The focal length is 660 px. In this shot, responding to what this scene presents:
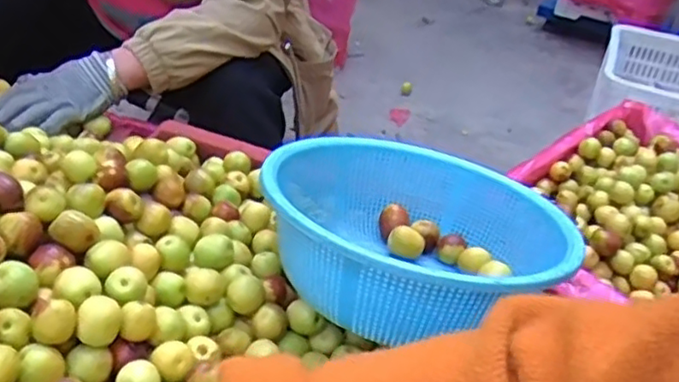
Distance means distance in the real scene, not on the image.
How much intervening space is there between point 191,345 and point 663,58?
5.011ft

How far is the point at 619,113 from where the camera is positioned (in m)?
1.108

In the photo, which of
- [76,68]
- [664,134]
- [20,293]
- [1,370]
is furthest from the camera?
[664,134]

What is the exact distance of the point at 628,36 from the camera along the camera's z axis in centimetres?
161.6

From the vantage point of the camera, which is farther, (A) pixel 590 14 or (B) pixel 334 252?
(A) pixel 590 14

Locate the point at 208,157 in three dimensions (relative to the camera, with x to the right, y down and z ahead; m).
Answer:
(-0.158, -0.041, 0.795)

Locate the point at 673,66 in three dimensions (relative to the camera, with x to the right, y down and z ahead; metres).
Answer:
(0.835, -0.311, 1.654)

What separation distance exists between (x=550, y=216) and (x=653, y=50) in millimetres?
1219

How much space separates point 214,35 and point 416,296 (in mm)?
548

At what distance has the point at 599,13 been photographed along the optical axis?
8.106 feet

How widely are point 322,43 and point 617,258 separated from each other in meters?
0.629

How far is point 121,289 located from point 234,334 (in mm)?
102

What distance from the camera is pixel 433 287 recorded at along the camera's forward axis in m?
0.445

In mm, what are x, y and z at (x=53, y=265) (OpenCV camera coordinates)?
(-206, 54, 477)

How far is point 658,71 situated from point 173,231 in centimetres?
147.4

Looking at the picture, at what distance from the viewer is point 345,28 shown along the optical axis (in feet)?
6.648

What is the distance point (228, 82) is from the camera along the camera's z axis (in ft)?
2.993

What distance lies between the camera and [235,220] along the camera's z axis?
2.098ft

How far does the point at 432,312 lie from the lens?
46.5cm

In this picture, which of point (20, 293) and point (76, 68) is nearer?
point (20, 293)

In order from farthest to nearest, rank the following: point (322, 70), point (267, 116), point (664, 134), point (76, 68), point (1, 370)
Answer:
1. point (322, 70)
2. point (664, 134)
3. point (267, 116)
4. point (76, 68)
5. point (1, 370)

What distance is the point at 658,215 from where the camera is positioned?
35.13 inches
